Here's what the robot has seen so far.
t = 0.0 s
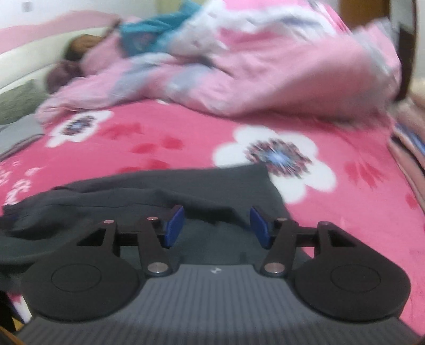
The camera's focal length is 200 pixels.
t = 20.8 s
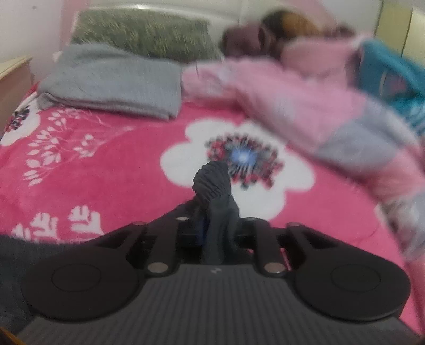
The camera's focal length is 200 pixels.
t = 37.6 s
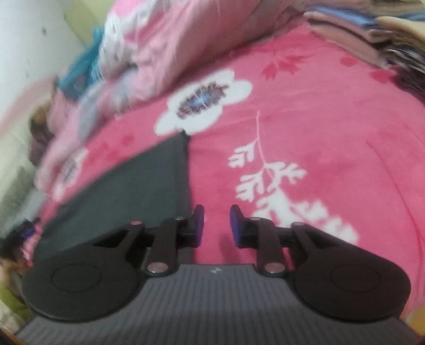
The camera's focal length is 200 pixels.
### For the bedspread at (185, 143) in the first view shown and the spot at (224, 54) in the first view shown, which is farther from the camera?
the spot at (224, 54) in the first view shown

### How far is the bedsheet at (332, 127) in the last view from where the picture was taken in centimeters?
21.2 cm

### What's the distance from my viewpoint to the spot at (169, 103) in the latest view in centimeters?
51.7 cm

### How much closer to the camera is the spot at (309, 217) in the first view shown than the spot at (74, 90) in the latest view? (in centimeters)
50.7 cm

